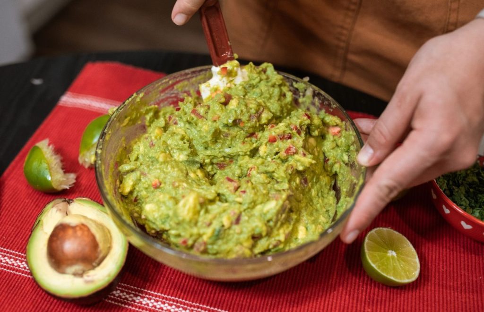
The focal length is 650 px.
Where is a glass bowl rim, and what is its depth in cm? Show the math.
Pixel: (207, 258)
Edge pixels: (97, 183), (360, 192)
Size in pixels = √((360 - 97)² + (192 - 183)²) = 263 px
Actual size ≈ 19.5 cm
Depth = focal length × actual size / size in pixels = 650 × 19.5 / 263 = 48.2 cm
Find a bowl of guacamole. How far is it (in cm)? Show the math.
Pixel: (229, 170)
Edge pixels: (96, 170), (365, 170)
Size in pixels = 365 - 96 = 269 px
Actual size ≈ 22.6 cm
Depth = focal length × actual size / size in pixels = 650 × 22.6 / 269 = 54.6 cm
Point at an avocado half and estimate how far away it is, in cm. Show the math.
Pixel: (76, 250)
Edge pixels: (61, 199), (91, 302)
Size in pixels = √((91 - 61)² + (302 - 199)²) = 107 px
Actual size ≈ 8.5 cm
Depth = focal length × actual size / size in pixels = 650 × 8.5 / 107 = 51.6 cm
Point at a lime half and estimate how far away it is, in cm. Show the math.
Pixel: (389, 257)
Edge pixels: (366, 234), (413, 281)
Size in pixels = √((413 - 366)² + (281 - 234)²) = 66 px
Actual size ≈ 5.6 cm
Depth = focal length × actual size / size in pixels = 650 × 5.6 / 66 = 55.2 cm
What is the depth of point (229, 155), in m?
0.551
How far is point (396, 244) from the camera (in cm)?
56.2
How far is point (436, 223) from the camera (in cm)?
60.2
